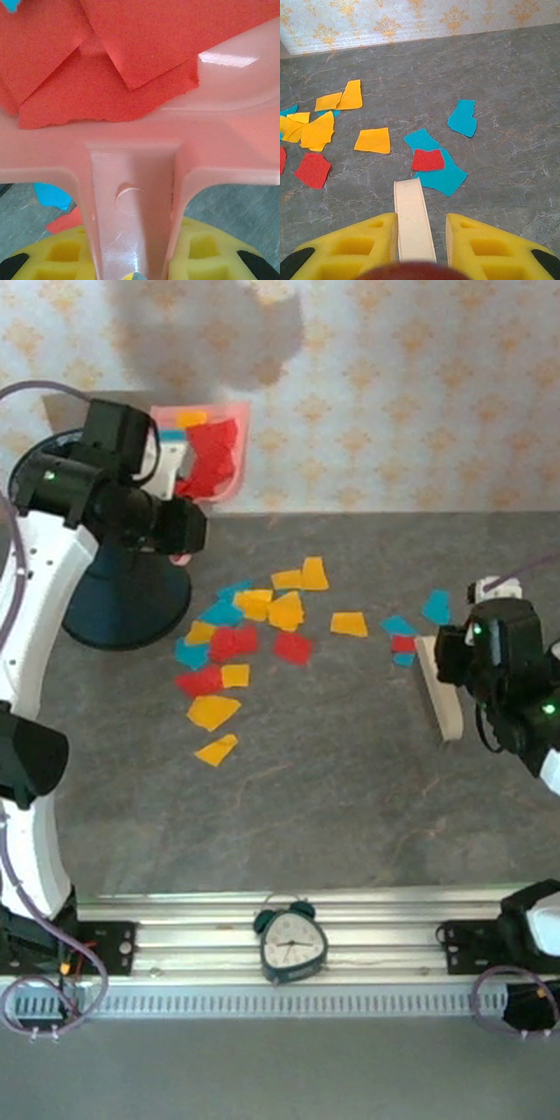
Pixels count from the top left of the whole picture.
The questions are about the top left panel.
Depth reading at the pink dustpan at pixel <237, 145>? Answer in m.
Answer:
Approximately 0.062 m.
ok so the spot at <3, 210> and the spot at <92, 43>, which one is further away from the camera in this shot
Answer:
The spot at <3, 210> sits farther back.
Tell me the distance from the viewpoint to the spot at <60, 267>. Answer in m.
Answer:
Its depth is about 0.058 m.
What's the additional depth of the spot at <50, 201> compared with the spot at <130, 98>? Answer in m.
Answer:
It's 0.276 m deeper.
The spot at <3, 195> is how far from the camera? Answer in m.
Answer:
Depth: 0.327 m.
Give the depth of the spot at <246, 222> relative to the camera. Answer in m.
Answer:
Roughly 0.446 m.
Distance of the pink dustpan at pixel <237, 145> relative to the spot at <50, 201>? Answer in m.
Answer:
It's about 0.339 m.
